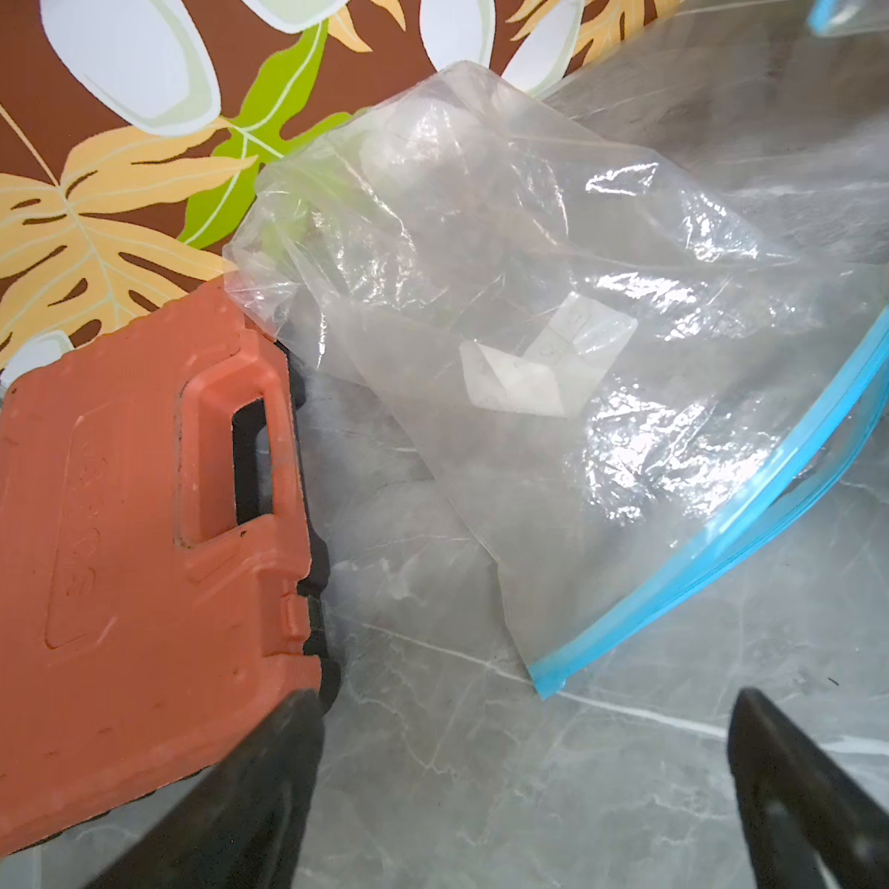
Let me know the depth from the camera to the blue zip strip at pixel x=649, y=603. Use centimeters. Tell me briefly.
20.8 cm, roughly.
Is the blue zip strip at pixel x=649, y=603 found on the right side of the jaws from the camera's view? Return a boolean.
True
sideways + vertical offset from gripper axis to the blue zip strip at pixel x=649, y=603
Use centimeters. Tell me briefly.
Shift 5.4 cm to the right and 6.3 cm down.
